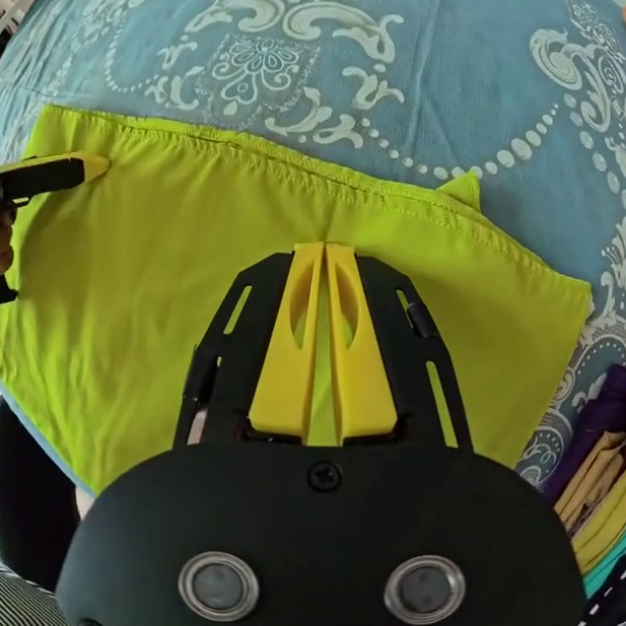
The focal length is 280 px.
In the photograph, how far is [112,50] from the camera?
256mm

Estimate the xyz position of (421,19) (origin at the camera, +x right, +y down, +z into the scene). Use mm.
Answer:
(123, -324, 192)

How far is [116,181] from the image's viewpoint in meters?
0.24

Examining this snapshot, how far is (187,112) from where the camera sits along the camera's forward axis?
24.1cm

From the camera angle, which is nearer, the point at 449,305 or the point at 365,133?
the point at 449,305

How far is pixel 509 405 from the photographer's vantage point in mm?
190

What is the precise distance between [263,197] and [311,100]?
112 mm

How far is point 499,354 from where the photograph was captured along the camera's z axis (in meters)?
0.18

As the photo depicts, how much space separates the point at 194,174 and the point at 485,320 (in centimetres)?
27.3

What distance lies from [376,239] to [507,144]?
0.17m

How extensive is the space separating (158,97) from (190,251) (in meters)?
0.21

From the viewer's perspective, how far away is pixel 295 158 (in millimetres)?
217

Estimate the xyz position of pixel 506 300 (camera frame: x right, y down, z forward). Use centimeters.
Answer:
(13.9, -0.4, 17.7)

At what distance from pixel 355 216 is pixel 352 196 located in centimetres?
1.7

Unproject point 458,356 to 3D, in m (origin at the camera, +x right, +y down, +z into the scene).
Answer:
(0.100, 0.033, 0.184)

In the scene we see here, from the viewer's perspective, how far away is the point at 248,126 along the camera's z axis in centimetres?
23.2

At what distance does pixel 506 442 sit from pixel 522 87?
13.78 inches

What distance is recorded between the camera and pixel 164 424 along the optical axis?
238 mm

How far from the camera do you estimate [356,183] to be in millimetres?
202
